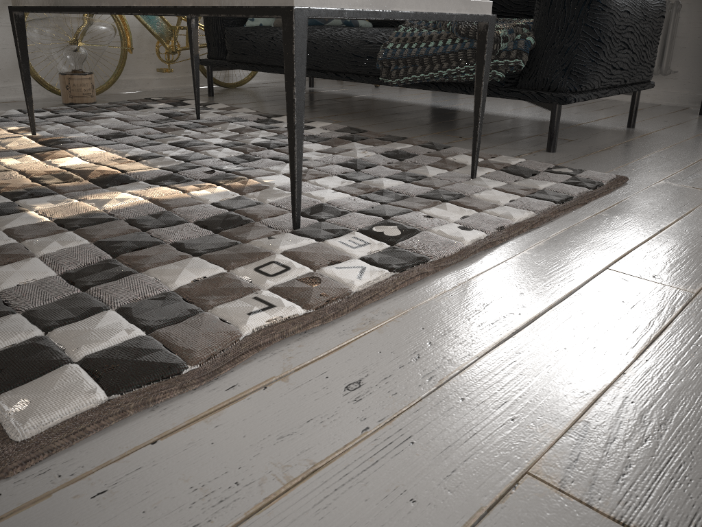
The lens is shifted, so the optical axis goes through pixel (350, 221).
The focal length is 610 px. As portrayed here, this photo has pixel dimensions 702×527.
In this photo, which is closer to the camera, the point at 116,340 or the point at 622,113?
the point at 116,340

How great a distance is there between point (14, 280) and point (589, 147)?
2022 mm

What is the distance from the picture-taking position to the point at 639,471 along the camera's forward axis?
0.64 m

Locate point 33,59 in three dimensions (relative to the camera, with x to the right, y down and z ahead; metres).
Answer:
(-1.65, -0.84, 3.14)

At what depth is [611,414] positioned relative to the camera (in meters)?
0.73

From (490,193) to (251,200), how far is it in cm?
62

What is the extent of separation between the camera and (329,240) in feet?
3.96

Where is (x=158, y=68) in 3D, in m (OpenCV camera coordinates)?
(-1.23, -0.98, 3.87)

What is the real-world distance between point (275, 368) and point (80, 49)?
105 inches

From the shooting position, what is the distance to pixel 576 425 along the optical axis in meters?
0.71

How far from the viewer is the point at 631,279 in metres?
1.12

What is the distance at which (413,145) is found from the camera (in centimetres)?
222

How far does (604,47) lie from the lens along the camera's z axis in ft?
7.04

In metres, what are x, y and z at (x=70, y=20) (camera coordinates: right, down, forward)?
(-1.33, -0.95, 2.88)

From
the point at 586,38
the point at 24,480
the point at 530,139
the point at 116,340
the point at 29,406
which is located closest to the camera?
the point at 24,480

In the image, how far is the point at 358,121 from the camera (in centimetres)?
284

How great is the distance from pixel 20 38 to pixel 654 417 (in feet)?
7.22

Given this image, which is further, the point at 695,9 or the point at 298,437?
the point at 695,9

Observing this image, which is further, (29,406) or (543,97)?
(543,97)

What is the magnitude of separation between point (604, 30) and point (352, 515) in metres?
2.00

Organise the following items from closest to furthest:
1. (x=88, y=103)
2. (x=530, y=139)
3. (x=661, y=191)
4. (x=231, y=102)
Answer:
1. (x=661, y=191)
2. (x=530, y=139)
3. (x=88, y=103)
4. (x=231, y=102)

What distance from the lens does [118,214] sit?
1.35m

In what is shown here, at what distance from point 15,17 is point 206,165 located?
2.98ft
